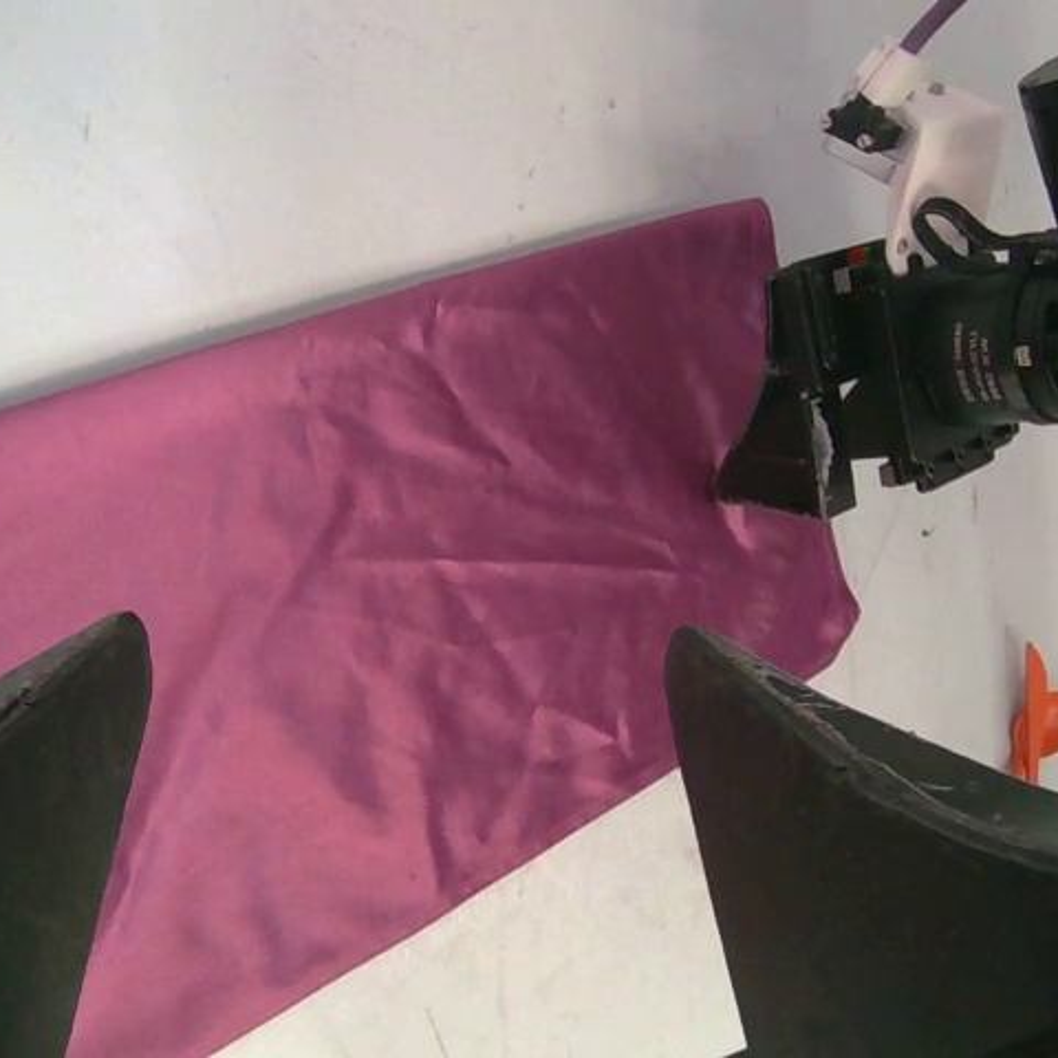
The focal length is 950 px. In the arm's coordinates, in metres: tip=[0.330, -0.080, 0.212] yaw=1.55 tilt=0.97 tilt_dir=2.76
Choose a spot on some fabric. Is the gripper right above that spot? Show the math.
Fabric: pixel (395, 519)
Spot straight below the gripper: (143, 588)
Offset right in the image: about 0.098 m
Offset up in the image: about 0.024 m
Image right, in the arm's axes = (cos(yaw), sin(yaw)) = (cos(1.55), sin(1.55)) = (0.021, 1.000)
Image up, in the arm's axes = (-sin(yaw), cos(yaw)) = (-1.000, 0.021)
Move = offset right * image right + offset up * image up = 0.098 * (0.021, 1.000) + 0.024 * (-1.000, 0.021) = (-0.022, 0.099) m
Goal = tip + move = (0.330, -0.080) + (-0.022, 0.099) = (0.308, 0.019) m
Distance to move = sqrt((-0.022)^2 + 0.099^2) = 0.101 m
Lined up (within 0.02 m)? 0.101 >= 0.02, so no
